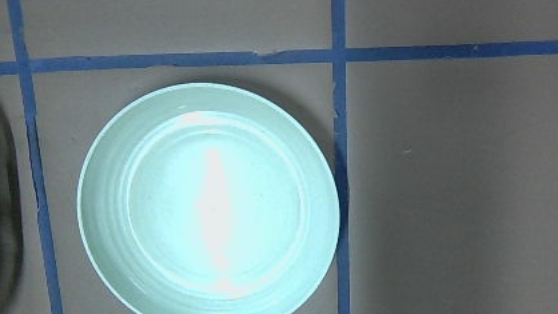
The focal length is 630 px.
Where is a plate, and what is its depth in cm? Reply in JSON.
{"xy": [210, 201], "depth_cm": 48.7}
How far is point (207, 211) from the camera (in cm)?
48.9
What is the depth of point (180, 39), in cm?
46.3
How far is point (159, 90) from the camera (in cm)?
45.2
